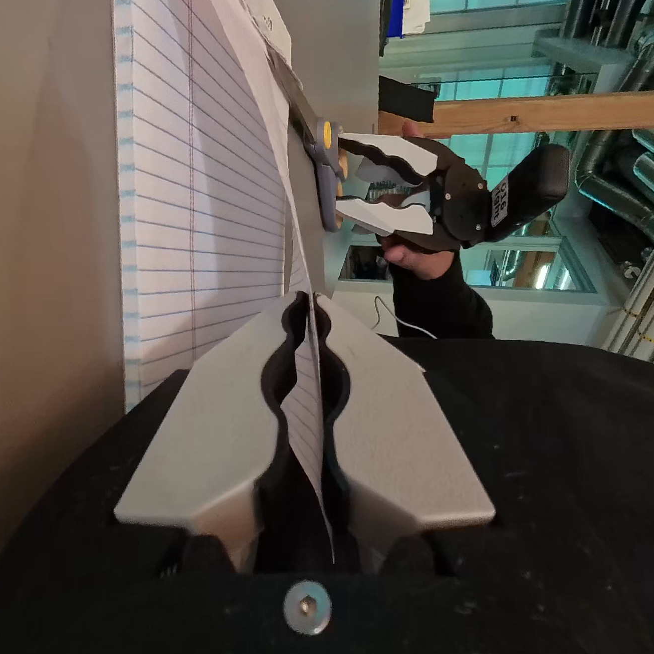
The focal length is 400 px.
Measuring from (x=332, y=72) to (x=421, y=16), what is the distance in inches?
104.62

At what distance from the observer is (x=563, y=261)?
3.925 meters

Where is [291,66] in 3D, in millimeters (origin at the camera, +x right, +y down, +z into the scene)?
(-21, -146, 229)

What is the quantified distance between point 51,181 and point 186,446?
6.2cm

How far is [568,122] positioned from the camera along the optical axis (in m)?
2.619

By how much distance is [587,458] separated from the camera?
292 mm

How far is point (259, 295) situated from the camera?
196 millimetres

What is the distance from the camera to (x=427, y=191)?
0.385 metres

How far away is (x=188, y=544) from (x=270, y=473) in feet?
0.055

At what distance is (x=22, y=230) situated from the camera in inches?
3.05

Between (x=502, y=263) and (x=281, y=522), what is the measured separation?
4.970 m

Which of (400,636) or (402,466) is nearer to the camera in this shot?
(400,636)

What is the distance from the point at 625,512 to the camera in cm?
25.8

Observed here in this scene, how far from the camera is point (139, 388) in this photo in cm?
11.2

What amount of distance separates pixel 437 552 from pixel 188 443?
47 millimetres

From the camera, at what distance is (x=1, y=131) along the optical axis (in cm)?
7.3

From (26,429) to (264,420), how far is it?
0.050 metres

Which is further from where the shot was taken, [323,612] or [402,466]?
[402,466]

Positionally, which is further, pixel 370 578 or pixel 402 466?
pixel 402 466

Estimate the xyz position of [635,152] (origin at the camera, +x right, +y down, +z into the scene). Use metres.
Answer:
(2.501, -1.407, 3.397)

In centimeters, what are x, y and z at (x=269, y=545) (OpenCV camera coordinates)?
(-3.3, 12.4, 22.3)
